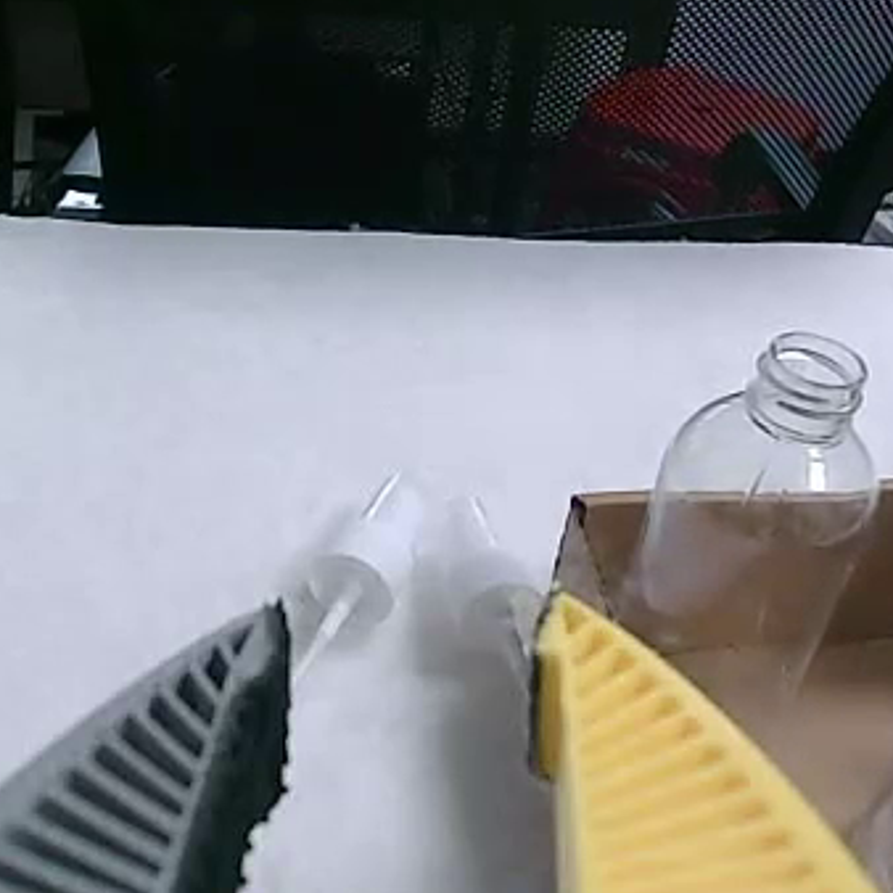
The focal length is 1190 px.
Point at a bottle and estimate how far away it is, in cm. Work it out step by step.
Location: (764, 498)
Edges: (659, 478), (851, 566)
Apparent size = √((851 - 659)² + (566 - 478)²) = 211 px
True size ≈ 4.3 cm
Distance = focal length · true size / apparent size = 1190 · 4.3 / 211 = 24.3 cm
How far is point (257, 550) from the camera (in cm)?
35.0
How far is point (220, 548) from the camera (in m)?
0.349
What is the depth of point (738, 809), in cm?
10.0
